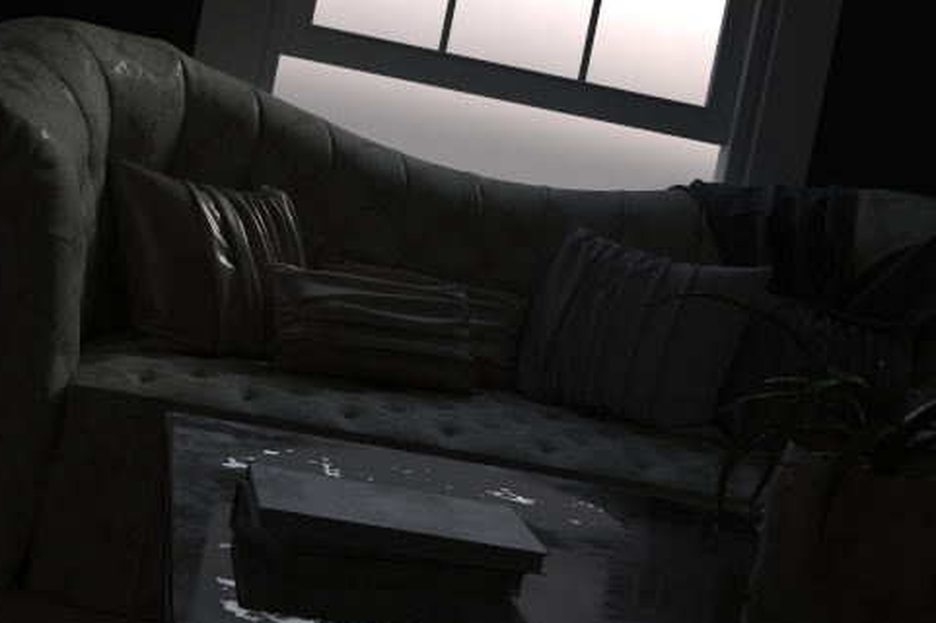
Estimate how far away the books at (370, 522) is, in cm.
193.5
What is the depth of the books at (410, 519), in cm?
186.9
